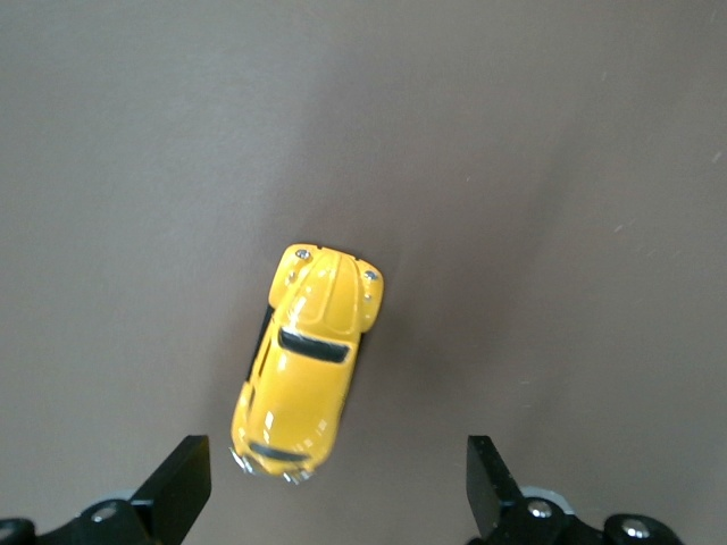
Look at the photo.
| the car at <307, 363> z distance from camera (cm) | 17.5 |
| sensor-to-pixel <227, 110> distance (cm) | 18.9 |
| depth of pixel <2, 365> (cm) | 19.3 |
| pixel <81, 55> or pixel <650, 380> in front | pixel <81, 55> |
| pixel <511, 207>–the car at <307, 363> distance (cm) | 12.1 |
